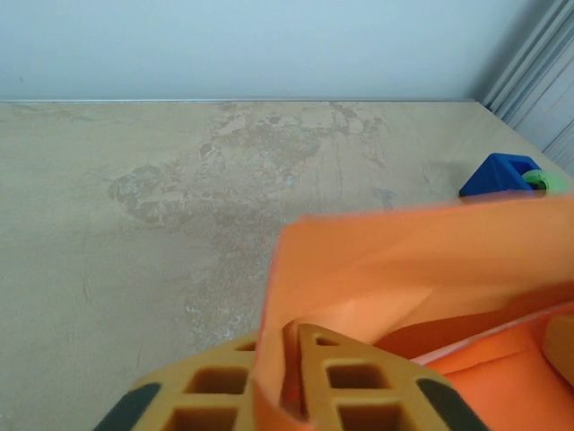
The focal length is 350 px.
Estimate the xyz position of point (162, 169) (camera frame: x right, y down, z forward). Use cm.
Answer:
(-12.0, -4.4, 34.7)

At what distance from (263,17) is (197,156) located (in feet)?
0.796

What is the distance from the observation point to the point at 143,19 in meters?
0.426

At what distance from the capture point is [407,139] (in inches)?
19.87

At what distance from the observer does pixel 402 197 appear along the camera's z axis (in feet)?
1.335

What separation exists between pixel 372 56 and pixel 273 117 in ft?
0.839

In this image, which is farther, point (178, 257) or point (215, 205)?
point (215, 205)

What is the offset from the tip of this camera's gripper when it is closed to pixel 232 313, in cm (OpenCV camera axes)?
(-3.9, 4.1, 16.8)

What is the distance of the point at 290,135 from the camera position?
442 millimetres

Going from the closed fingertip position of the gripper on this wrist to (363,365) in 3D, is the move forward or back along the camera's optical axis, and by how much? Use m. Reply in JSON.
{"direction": "back", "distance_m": 0.023}

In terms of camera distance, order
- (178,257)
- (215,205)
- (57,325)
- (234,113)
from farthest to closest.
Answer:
(234,113), (215,205), (178,257), (57,325)

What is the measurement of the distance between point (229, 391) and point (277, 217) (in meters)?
0.269

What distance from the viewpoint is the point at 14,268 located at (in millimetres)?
246

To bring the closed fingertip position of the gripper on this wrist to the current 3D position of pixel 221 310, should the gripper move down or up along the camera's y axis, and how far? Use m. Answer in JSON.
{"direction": "down", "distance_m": 0.038}

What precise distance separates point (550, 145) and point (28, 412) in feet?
2.671

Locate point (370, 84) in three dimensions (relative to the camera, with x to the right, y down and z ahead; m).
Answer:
(0.161, -0.236, 0.642)

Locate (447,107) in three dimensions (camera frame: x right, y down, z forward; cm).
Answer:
(29.1, -18.8, 61.8)

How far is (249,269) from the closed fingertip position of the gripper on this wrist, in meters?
0.201

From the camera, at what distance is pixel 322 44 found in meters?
0.543

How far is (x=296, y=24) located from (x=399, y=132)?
0.217 meters

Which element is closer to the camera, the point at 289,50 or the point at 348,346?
the point at 348,346

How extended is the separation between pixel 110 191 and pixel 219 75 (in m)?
0.281

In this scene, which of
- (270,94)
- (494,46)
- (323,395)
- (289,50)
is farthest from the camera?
(494,46)

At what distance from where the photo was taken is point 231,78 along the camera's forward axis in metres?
0.528

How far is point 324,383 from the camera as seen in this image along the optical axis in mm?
63

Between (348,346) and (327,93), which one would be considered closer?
(348,346)

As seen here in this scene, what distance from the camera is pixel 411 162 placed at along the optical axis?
1.526 feet
